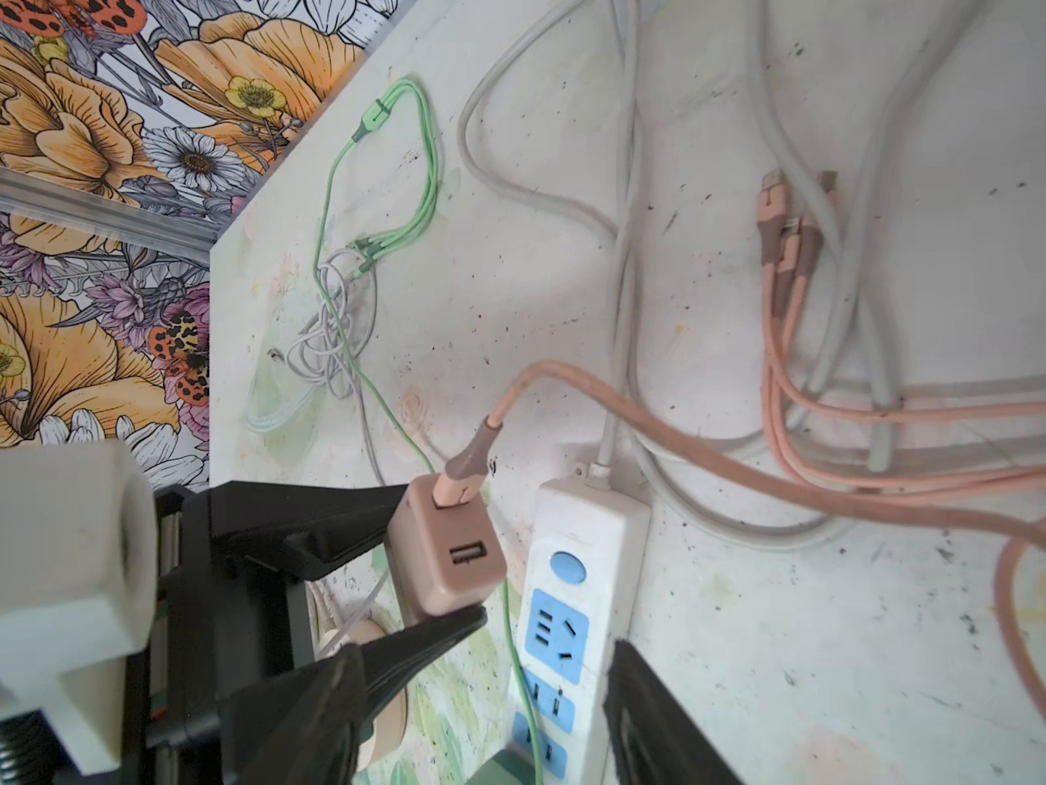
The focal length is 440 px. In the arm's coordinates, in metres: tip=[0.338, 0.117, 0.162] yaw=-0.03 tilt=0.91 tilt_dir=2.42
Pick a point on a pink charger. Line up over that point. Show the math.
Pink charger: pixel (446, 550)
Where the gripper would land: (707, 546)
Offset right in the picture: about -0.038 m
Offset up in the picture: about 0.013 m
Picture right, in the arm's axes = (cos(yaw), sin(yaw)) = (cos(-0.03), sin(-0.03)) = (1.000, -0.030)
Picture up, in the arm's axes = (-sin(yaw), cos(yaw)) = (0.030, 1.000)
Move = offset right * picture right + offset up * picture up = -0.038 * (1.000, -0.030) + 0.013 * (0.030, 1.000) = (-0.038, 0.014) m
New position = tip + move = (0.338, 0.117) + (-0.038, 0.014) = (0.300, 0.131) m
Length of the move = sqrt((-0.038)^2 + 0.014^2) = 0.040 m
Already lined up (within 0.02 m)? 0.040 >= 0.02, so no
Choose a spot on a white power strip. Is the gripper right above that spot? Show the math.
White power strip: pixel (576, 577)
Where the gripper would land: (707, 546)
Offset right in the picture: about -0.053 m
Offset up in the picture: about -0.017 m
Picture right, in the arm's axes = (cos(yaw), sin(yaw)) = (cos(-0.03), sin(-0.03)) = (1.000, -0.030)
Picture up, in the arm's axes = (-sin(yaw), cos(yaw)) = (0.030, 1.000)
Move = offset right * picture right + offset up * picture up = -0.053 * (1.000, -0.030) + (-0.017) * (0.030, 1.000) = (-0.054, -0.015) m
New position = tip + move = (0.338, 0.117) + (-0.054, -0.015) = (0.284, 0.102) m
Length of the move = sqrt((-0.054)^2 + (-0.015)^2) = 0.056 m
Lined up (within 0.02 m)? 0.056 >= 0.02, so no
